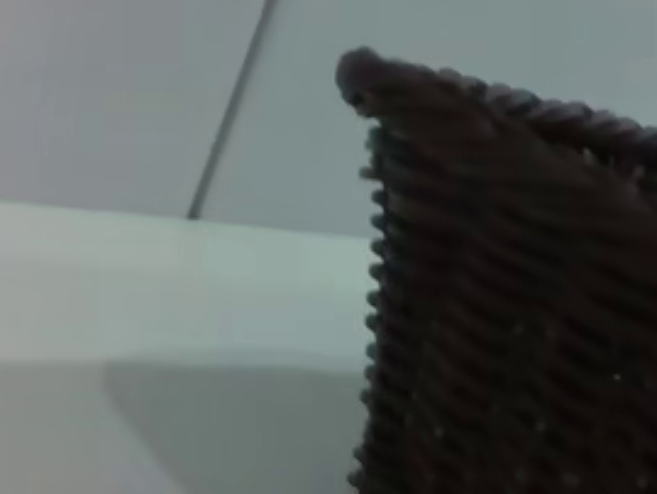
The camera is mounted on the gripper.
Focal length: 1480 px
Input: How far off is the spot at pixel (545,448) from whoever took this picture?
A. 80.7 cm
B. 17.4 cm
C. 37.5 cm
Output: C
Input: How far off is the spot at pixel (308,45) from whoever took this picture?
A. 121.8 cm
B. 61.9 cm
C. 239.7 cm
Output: B
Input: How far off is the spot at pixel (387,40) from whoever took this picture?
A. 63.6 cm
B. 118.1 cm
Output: A
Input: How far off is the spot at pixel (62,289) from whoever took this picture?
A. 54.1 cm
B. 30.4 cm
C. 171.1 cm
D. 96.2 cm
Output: A
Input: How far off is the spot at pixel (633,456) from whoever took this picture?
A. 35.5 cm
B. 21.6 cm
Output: A
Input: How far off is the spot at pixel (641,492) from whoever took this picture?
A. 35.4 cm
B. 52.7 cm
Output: A
